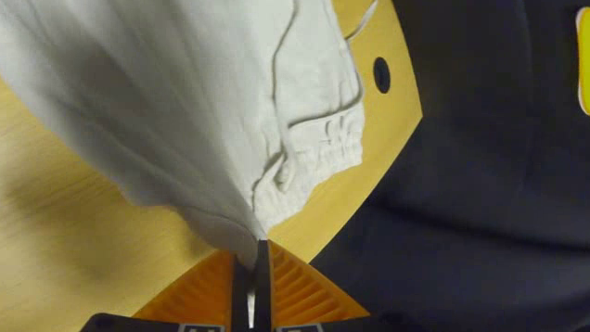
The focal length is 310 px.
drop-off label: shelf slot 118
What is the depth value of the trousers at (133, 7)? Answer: roughly 13 cm
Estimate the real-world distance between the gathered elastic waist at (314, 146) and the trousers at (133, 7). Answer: roughly 19 cm
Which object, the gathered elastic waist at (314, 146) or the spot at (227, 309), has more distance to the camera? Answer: the gathered elastic waist at (314, 146)
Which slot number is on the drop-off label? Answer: The drop-off label says slot 118.
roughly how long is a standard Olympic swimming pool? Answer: An Olympic swimming pool is 50 meters long.
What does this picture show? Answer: A gripper with orange and black fingers is pinching a pale, light-colored garment with a gathered edge and a drawstring over a wood-toned surface.
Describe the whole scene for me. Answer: A pale garment with a drawstring is held between the gripper's fingers at the bottom of the view. Beneath it is a yellowish wood-toned surface with a small dark oval spot near its edge. Dark material fills the right side, with a bit of a bright yellow object at the far right edge.
